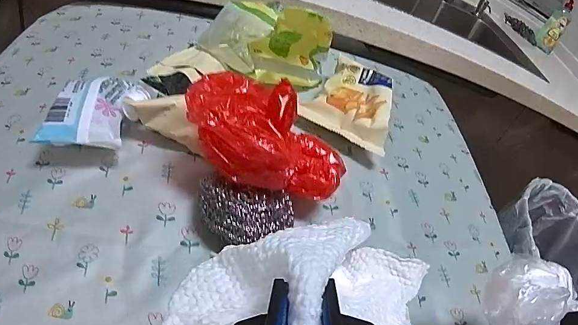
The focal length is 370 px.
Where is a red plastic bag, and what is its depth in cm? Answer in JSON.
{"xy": [244, 122], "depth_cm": 25.6}
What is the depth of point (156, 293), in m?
0.25
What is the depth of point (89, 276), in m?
0.24
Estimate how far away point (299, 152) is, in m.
0.30
